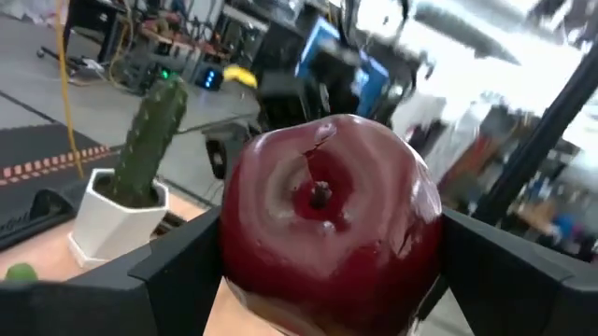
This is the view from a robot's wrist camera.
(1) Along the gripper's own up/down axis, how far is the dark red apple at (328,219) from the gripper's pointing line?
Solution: up: 1.5cm
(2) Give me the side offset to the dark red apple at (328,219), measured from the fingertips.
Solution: left: 0.3cm
